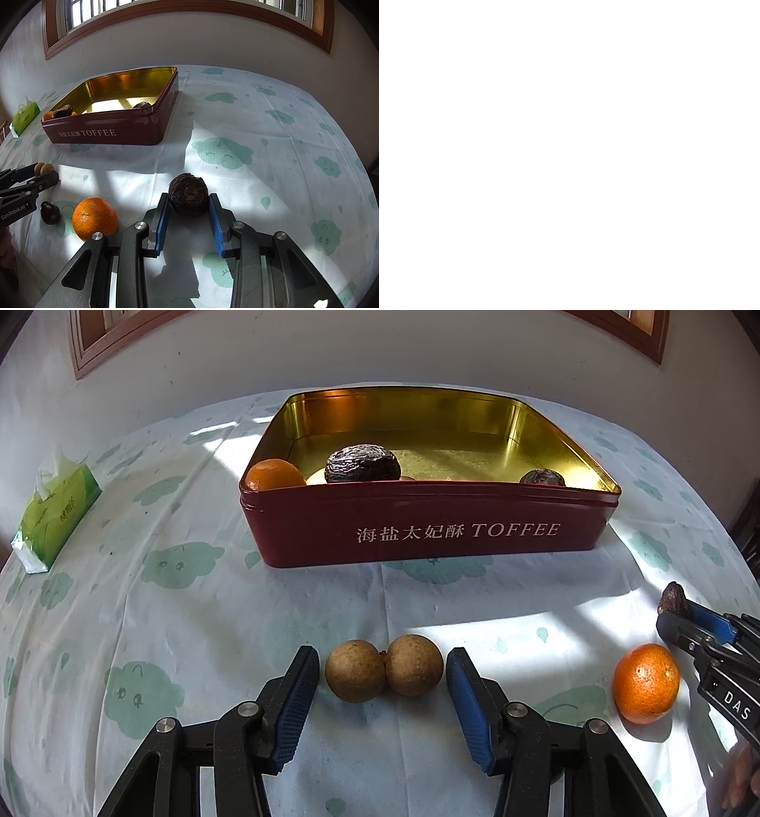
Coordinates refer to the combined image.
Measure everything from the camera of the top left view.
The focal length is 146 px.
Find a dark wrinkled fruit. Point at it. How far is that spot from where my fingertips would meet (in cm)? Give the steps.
Where the fingertips would meet: pixel (189, 201), depth: about 12.9 cm
Dark wrinkled fruit: pixel (188, 198), depth: about 10.9 cm
Forward = object depth - fingertip depth = 10.9 - 12.9 = -2.0 cm
Right of the fingertips: about -0.2 cm
Down from the fingertips: about -0.8 cm
Straight-line distance = sqrt(forward^2 + right^2 + down^2) = sqrt((-2.0)^2 + (-0.2)^2 + (-0.8)^2) = 2.2 cm
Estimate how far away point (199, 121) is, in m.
0.204
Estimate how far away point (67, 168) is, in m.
0.149
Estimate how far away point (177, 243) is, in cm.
10.4
